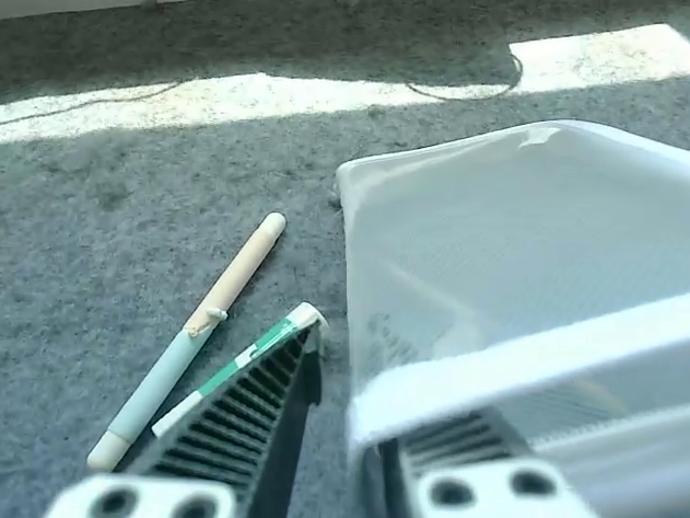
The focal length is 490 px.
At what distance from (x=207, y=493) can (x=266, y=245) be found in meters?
0.189

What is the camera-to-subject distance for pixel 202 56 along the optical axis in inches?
14.44

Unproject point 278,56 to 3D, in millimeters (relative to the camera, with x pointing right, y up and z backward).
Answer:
(-49, 150, -368)

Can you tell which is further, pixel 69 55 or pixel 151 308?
pixel 69 55

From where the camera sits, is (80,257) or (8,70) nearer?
(80,257)

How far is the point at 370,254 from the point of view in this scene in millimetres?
256

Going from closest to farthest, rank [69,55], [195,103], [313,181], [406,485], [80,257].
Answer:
[406,485]
[80,257]
[313,181]
[195,103]
[69,55]

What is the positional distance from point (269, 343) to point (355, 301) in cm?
5.0

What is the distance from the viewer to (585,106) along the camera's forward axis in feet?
1.099

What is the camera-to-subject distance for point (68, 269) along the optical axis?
0.256 metres

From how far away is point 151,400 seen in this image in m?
0.209

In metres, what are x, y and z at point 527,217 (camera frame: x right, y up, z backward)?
(0.098, 0.022, -0.265)

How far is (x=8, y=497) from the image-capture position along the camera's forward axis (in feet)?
0.636

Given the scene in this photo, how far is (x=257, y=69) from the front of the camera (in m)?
0.358

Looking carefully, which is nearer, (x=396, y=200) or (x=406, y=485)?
(x=406, y=485)

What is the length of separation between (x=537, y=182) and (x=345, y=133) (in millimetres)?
122

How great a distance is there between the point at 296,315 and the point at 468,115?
19.4 cm

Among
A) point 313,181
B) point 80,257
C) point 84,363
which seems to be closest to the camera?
point 84,363

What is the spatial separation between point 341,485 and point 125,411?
93 millimetres

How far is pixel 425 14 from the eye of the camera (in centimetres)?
40.0

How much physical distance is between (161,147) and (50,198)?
69 millimetres

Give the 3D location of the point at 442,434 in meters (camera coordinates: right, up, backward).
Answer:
(0.016, -0.030, -0.084)

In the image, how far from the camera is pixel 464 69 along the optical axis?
359mm
